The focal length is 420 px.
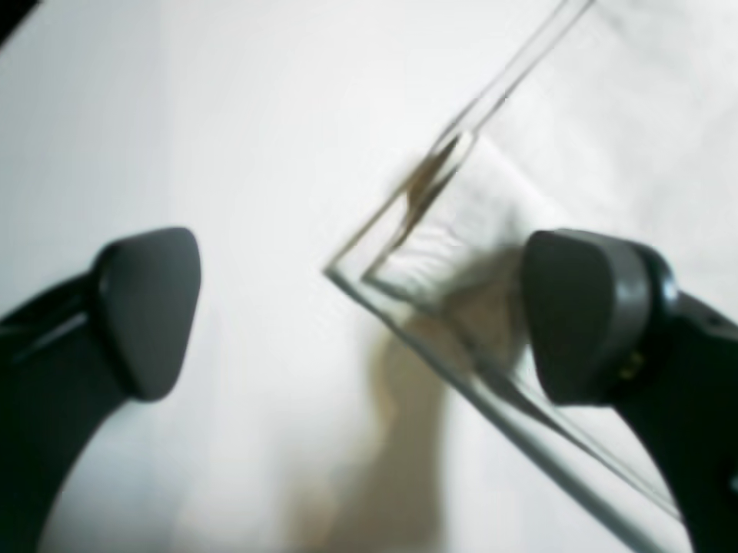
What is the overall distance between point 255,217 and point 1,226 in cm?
8.5

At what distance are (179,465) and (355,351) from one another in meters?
0.069

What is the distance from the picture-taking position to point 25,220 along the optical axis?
0.454ft

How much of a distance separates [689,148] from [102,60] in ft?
0.671

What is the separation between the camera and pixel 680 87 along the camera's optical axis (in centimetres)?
14.5

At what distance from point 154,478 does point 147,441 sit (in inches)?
0.50

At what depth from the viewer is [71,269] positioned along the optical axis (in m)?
0.138

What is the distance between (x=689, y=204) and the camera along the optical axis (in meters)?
0.145

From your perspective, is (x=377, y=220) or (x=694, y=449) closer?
(x=694, y=449)

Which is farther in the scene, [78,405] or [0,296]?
[0,296]

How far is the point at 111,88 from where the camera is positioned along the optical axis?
141 millimetres

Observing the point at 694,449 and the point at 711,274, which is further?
the point at 711,274

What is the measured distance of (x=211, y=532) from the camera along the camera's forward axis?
0.445 feet

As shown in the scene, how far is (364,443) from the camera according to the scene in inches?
5.42

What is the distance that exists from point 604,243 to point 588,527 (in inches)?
4.63

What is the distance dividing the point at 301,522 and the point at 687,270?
15.7cm

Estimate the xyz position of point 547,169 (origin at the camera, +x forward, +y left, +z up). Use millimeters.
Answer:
(144, -61, 37)

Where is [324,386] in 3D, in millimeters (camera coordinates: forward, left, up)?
(138, 15, -37)

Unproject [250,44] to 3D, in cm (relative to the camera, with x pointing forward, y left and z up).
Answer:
(14.2, 4.1, 7.9)

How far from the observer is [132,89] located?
0.463ft

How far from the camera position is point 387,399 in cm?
13.8
